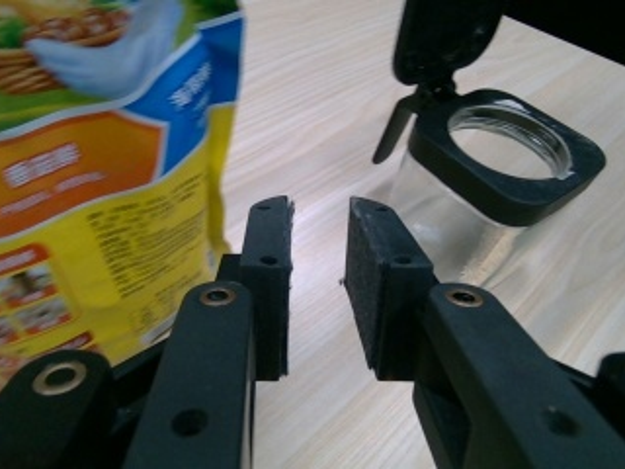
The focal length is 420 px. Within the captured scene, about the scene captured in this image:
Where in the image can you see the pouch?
(43, 167)

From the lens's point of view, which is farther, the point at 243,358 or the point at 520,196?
the point at 520,196

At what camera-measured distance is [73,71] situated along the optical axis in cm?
9.9

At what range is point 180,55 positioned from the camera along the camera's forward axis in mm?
118

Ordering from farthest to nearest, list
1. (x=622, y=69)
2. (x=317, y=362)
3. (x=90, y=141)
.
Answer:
(x=622, y=69) → (x=317, y=362) → (x=90, y=141)

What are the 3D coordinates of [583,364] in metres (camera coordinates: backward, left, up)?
(-0.225, -0.139, -0.067)

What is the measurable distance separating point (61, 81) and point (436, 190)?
0.163 meters

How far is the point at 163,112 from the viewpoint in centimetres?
12.0

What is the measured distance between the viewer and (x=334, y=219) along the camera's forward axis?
26.9 centimetres

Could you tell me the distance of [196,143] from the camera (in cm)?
13.6

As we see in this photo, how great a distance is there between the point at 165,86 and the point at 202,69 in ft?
0.045

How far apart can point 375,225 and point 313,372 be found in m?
0.125

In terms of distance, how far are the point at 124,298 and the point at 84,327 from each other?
1.7 cm

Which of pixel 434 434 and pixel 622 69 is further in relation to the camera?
pixel 622 69

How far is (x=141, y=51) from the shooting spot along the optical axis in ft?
0.350

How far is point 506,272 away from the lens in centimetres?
25.8

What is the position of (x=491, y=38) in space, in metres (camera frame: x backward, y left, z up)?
(-0.225, -0.093, 0.102)

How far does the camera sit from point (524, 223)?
18.6 cm
